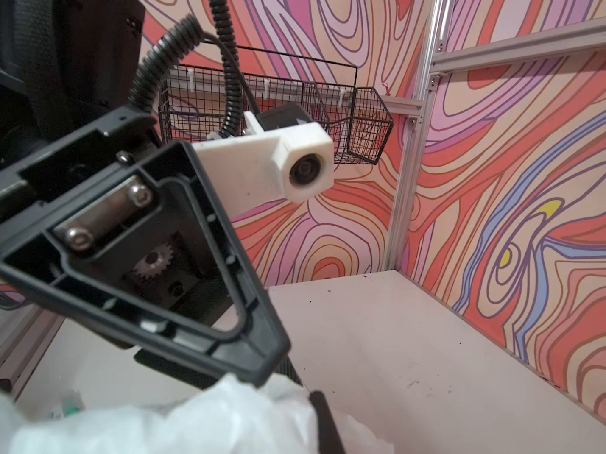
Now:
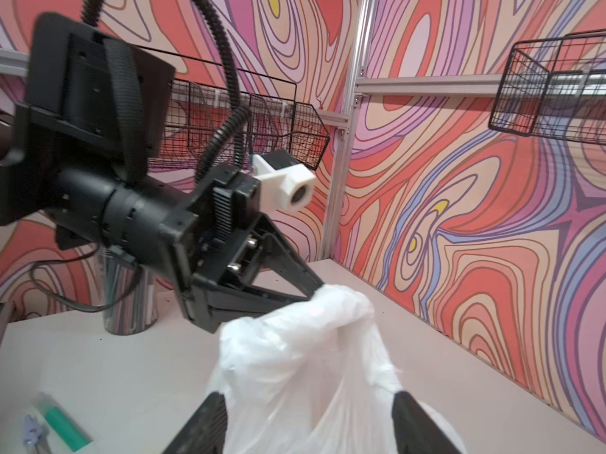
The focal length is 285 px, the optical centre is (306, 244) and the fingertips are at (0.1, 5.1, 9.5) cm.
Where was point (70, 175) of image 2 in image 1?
[19, 141]
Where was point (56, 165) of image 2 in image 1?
[10, 131]
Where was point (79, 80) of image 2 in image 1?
[7, 13]
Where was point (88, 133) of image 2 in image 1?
[18, 80]
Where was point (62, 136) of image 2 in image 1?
[4, 91]
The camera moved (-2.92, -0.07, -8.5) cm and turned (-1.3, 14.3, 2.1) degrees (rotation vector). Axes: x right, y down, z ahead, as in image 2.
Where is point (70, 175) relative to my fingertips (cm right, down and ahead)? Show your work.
Match in image 1: (19, 141)
Lens distortion: small
With the camera's turn undone = (19, 141) rotated by (1.3, -14.3, -2.1) degrees = (-189, 108)
Disparity in x = -189 − 70 = -259 px
Pixels from centre = -189 − 306 = -495 px
Depth = (focal length × move right − pixels from centre × move ahead) / disparity = (285 × (-2.92) − (-495) × (-8.5)) / (-259) = (-832.2 − 4207.5) / (-259) = -5039.7 / (-259) = 19.5 cm
Right of the camera ≈ -16.2 cm
Down from the camera ≈ -4.5 cm
Offset = (right, down, depth) − fingertips = (-16.2, -4.5, 19.5) − (0.1, 5.1, 9.5) = (-16.3, -9.6, 10.0) cm
Between the fingers? no
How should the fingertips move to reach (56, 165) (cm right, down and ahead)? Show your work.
Match in image 1: (10, 131)
Lens distortion: small
With the camera's turn undone = (10, 131) rotated by (1.3, -14.3, -2.1) degrees = (-208, 92)
Disparity in x = -208 − 56 = -264 px
Pixels from centre = -208 − 306 = -514 px
Depth = (focal length × move right − pixels from centre × move ahead) / disparity = (285 × (-2.92) − (-514) × (-8.5)) / (-264) = (-832.2 − 4369) / (-264) = -5201.2 / (-264) = 19.7 cm
Right of the camera ≈ -17.3 cm
Down from the camera ≈ -5.1 cm
Offset = (right, down, depth) − fingertips = (-17.3, -5.1, 19.7) − (0.1, 5.1, 9.5) = (-17.4, -10.2, 10.2) cm
Between the fingers? no
